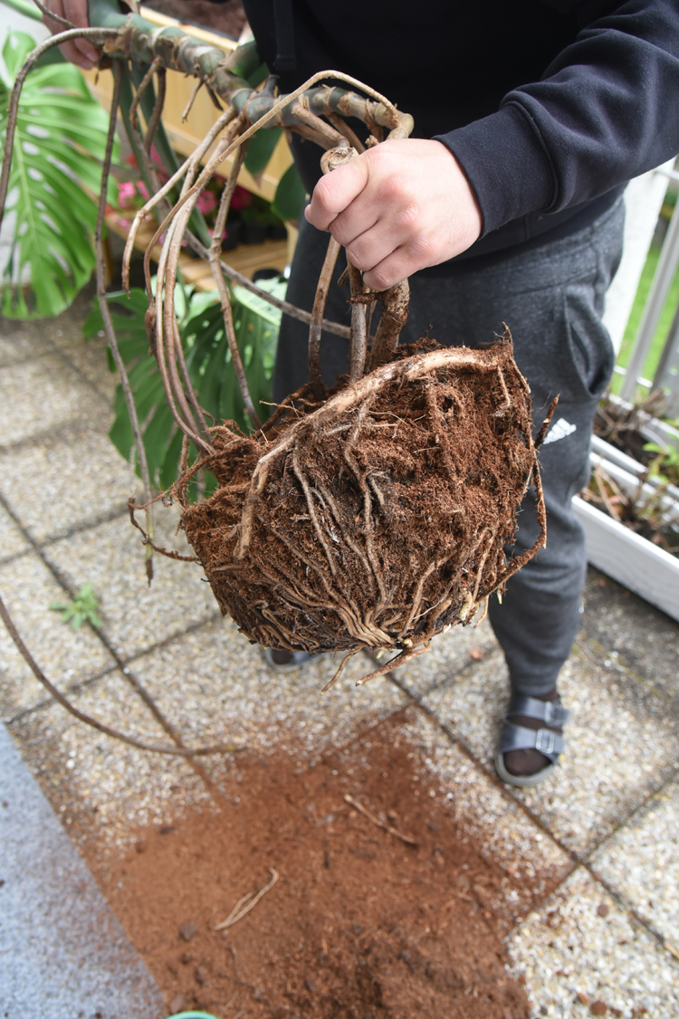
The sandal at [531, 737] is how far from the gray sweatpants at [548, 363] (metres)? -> 0.77 metres.
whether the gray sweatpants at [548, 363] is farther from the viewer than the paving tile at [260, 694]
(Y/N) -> N.
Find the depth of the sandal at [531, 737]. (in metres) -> 1.75 metres.
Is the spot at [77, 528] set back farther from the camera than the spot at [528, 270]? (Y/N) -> Y.
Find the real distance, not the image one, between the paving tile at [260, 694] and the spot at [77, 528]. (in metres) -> 0.70 metres.
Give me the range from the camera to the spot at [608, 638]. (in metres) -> 2.06 metres.
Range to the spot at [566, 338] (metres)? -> 1.31 metres.
